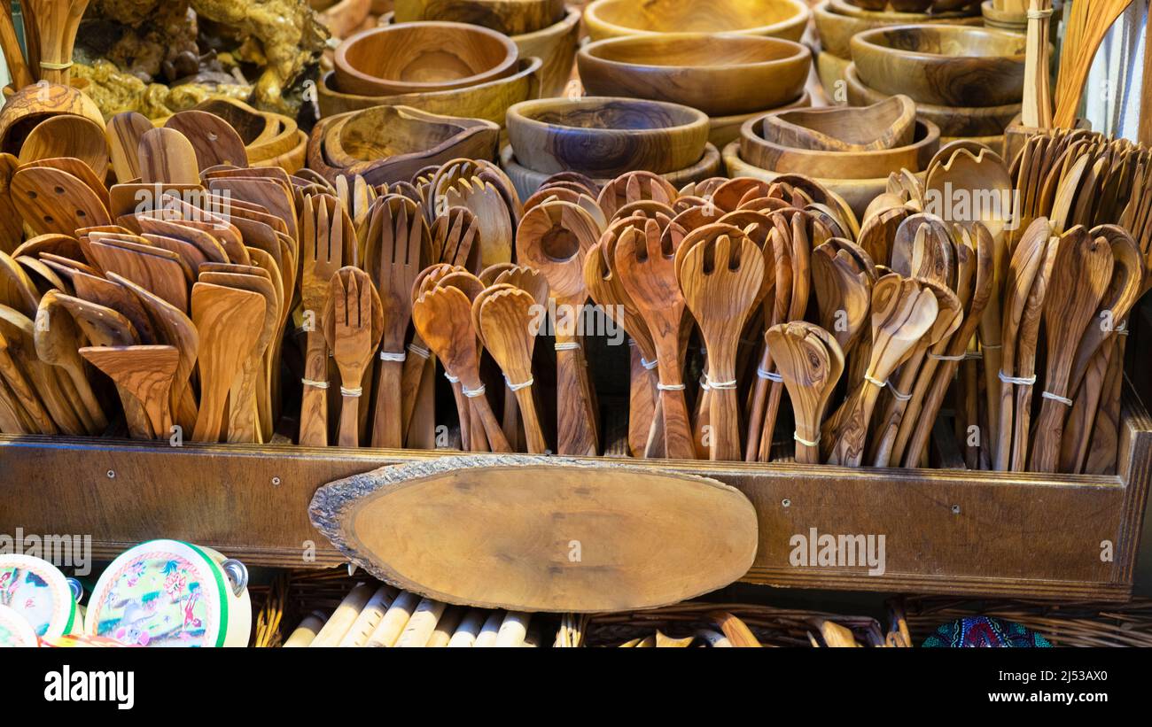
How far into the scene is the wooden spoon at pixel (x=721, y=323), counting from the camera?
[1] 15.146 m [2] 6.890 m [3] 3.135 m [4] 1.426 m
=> [4] 1.426 m
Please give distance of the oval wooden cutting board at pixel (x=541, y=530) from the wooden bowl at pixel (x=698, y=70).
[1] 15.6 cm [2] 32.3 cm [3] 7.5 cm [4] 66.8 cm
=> [4] 66.8 cm
